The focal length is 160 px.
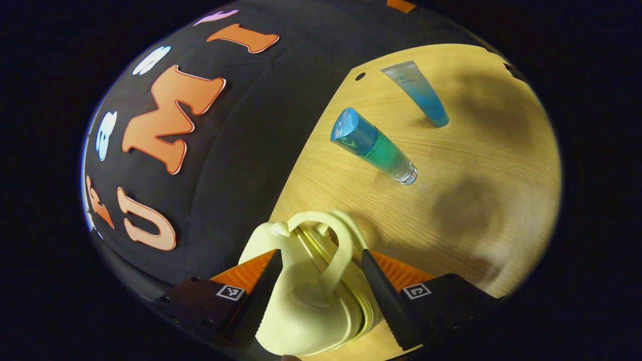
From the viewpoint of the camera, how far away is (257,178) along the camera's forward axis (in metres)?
0.59

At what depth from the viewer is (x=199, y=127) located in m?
0.40

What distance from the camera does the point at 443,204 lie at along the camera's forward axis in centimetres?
18.4

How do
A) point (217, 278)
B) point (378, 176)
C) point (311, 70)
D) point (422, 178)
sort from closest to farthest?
point (217, 278)
point (422, 178)
point (378, 176)
point (311, 70)

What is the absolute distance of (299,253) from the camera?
0.20 metres

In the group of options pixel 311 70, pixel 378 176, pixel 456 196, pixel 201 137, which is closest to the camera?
pixel 456 196

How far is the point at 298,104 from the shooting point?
563mm

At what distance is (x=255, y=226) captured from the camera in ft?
2.15

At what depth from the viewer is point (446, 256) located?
0.15 metres

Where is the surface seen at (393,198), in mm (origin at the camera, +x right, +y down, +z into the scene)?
(130, 30, 261)

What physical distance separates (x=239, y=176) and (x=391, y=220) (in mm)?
528

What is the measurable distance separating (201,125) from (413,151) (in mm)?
610

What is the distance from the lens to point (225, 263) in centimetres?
60.3

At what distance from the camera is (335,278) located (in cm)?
14.4

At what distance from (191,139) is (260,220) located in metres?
0.48

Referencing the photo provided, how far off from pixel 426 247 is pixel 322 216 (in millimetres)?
165

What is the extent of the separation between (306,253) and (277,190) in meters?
0.49

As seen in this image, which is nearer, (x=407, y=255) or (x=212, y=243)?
(x=407, y=255)

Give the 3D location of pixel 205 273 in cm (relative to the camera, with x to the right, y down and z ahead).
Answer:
(-59.2, 52.6, 54.7)

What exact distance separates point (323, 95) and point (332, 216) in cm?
62.9

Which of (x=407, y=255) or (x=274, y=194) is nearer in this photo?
(x=407, y=255)

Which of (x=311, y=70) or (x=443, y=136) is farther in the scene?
(x=311, y=70)

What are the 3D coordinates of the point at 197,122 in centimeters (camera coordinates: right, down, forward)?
(-41.2, -23.4, 38.8)
